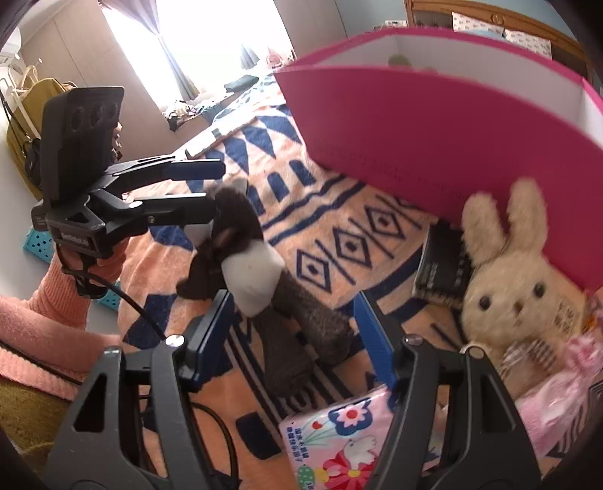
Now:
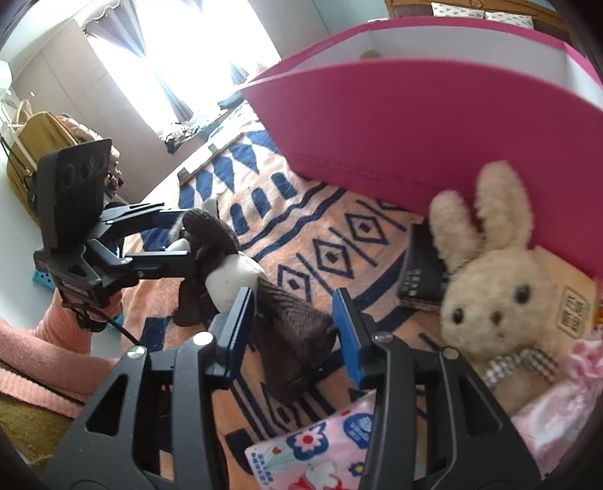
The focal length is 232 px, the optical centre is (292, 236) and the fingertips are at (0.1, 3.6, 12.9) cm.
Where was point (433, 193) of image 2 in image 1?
[467, 194]
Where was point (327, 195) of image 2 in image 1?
[347, 187]
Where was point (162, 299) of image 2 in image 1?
[167, 276]
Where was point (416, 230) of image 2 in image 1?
[432, 229]
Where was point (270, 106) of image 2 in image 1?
[298, 95]
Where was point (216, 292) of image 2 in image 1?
[236, 276]
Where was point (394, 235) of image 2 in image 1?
[410, 232]
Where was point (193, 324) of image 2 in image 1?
[204, 299]
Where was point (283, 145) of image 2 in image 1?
[307, 134]
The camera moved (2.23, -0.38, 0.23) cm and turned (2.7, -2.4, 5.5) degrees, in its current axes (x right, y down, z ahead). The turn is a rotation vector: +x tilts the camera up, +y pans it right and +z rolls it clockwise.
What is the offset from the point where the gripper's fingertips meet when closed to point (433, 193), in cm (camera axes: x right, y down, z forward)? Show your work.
In image 1: (467, 194)
Lens distortion: too large to triangulate
Estimated depth ≈ 11.8 cm
Right of the camera ≈ 8.4 cm
Down from the camera ≈ -2.5 cm
Offset = (right, down, depth) - fingertips = (8.4, -2.5, 11.8) - (0.1, 3.6, 12.9) = (8.3, -6.1, -1.1) cm
If I closed now, would that point be between the fingertips? no
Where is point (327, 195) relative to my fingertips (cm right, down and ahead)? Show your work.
In image 1: (347, 187)
Lens distortion: small
Without the rotation = (347, 187) rotated by (-2.7, 2.4, -5.5) degrees = (352, 192)
Disparity in x = 352 - 327 = 25 px
Pixels from centre = 352 - 292 = 60 px
Depth = (focal length * move right - pixels from centre * move ahead) / disparity = (232 * 2.23 - 60 * 0.23) / 25 = (517.36 - 13.8) / 25 = 503.56 / 25 = 20.1 cm
Right of the camera = (x - centre x) * depth / focal length = (327 - 292) * 20.1 / 232 = 3.0 cm
Down from the camera = (y - centre y) * depth / focal length = (195 - 236) * 20.1 / 232 = -3.6 cm
Offset = (right, down, depth) - fingertips = (3.0, -3.6, 20.1) - (0.1, 3.6, 12.9) = (2.9, -7.2, 7.2) cm
If I closed now, would that point be between the fingertips? no
